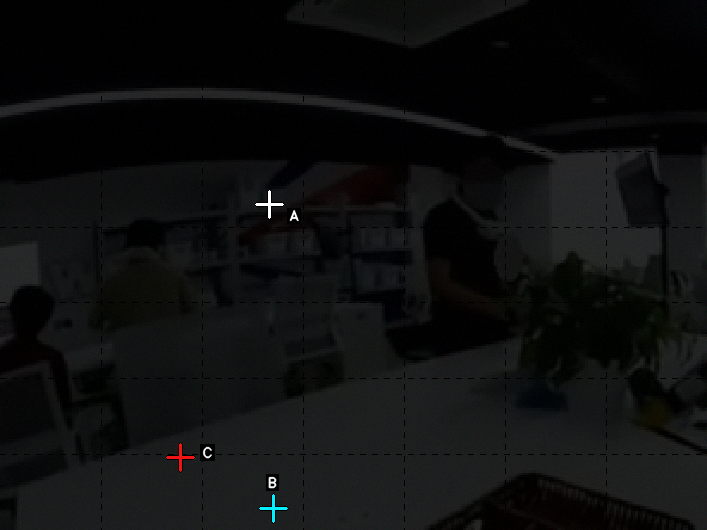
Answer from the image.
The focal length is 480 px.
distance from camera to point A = 225.3 in.
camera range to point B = 24.5 in.
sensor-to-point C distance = 34.3 in.
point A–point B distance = 208.5 in.
